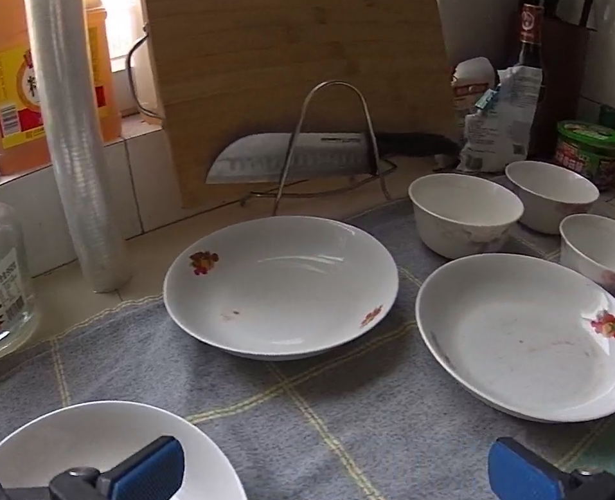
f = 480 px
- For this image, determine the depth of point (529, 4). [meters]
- 0.606 meters or so.
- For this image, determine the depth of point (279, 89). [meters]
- 0.450 meters or so.
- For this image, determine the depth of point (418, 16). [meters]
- 0.525 meters or so.
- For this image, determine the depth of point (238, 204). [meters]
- 0.555 meters or so.
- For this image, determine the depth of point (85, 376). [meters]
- 0.323 meters or so.
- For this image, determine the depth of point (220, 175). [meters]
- 0.432 meters or so.
